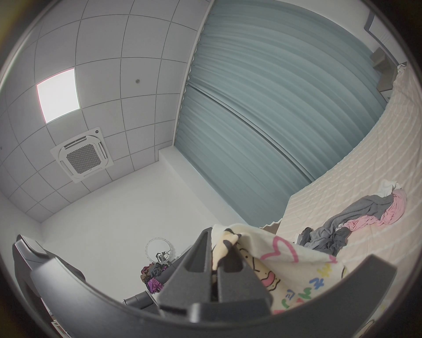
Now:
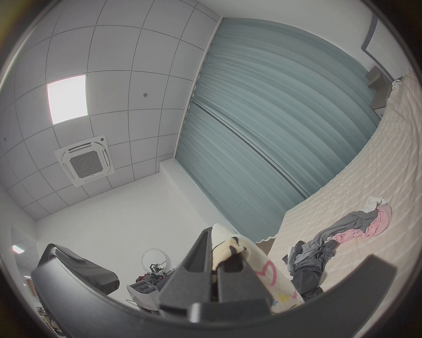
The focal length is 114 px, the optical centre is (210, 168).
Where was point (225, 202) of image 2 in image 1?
[227, 187]
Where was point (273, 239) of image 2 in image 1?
[277, 225]
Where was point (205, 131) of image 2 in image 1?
[203, 115]
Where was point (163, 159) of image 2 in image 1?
[161, 147]
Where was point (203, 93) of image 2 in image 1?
[200, 75]
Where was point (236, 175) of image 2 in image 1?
[237, 159]
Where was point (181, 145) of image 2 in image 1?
[180, 132]
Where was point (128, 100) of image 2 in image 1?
[120, 88]
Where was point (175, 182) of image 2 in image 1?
[176, 170]
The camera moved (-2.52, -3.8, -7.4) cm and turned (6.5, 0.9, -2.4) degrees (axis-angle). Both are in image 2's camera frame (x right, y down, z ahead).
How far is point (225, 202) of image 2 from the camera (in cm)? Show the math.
In image 1: (227, 187)
Lens distortion: small
Corrected for the turn = (227, 187) rotated by (-6.5, -0.9, 2.4) degrees = (224, 201)
Shift in x = 224 - 225 = -1 px, too small to triangulate
Depth by eye ≈ 226.6 cm
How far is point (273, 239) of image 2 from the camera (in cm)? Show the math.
In image 1: (277, 225)
Lens distortion: too large to triangulate
Depth by eye ≈ 164.8 cm
